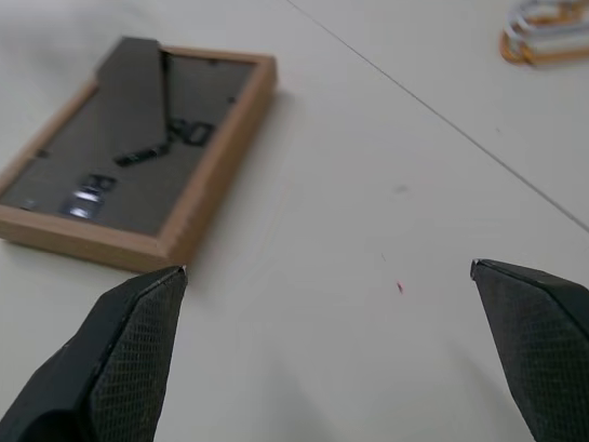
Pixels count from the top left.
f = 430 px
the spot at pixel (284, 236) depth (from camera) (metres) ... 0.204
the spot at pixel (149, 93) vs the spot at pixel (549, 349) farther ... spot at pixel (149, 93)
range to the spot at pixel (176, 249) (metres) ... 0.182
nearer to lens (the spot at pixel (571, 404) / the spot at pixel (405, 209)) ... spot at pixel (571, 404)
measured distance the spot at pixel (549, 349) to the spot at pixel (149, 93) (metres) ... 0.242
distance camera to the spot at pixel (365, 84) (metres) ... 0.275
